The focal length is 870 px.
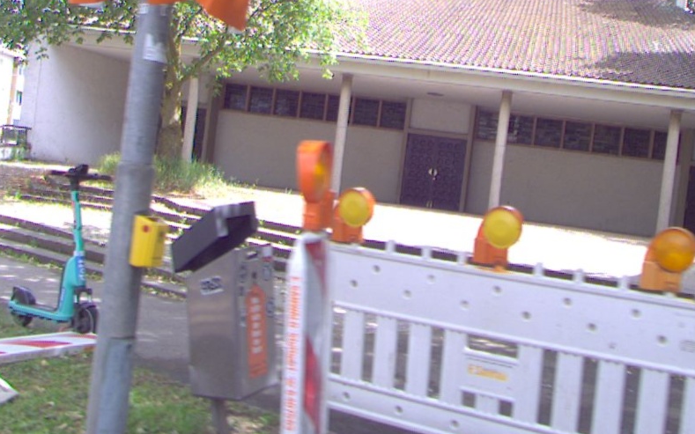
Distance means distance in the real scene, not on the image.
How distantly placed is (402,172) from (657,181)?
8.53 meters

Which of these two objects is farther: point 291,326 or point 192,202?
point 192,202

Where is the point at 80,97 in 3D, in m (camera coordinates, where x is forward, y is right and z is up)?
(28.59, -8.62, 3.76)

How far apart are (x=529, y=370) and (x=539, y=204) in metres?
22.9

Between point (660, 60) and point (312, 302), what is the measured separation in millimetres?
21552

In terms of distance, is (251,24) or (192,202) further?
(192,202)

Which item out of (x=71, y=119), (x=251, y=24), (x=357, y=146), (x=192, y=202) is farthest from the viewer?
(x=357, y=146)

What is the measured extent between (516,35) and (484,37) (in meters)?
1.57

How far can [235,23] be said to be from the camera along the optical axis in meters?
3.33

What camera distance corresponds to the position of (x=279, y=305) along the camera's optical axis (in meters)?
4.25

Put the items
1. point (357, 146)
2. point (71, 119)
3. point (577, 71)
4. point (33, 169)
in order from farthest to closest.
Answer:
point (357, 146) → point (71, 119) → point (577, 71) → point (33, 169)

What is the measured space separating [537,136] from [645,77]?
5.58m

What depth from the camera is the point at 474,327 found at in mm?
4427

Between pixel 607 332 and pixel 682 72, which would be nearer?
pixel 607 332

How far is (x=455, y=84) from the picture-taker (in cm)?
2470

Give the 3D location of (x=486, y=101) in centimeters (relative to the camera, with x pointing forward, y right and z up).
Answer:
(2741, 446, 355)

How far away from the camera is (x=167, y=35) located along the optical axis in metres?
3.61

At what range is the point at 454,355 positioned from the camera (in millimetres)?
7355

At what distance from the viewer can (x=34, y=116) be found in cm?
2685

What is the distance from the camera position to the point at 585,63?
1024 inches

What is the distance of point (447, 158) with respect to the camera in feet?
96.3

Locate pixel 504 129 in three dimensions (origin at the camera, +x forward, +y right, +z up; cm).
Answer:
(2443, 447, 238)

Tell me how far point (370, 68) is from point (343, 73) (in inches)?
36.5
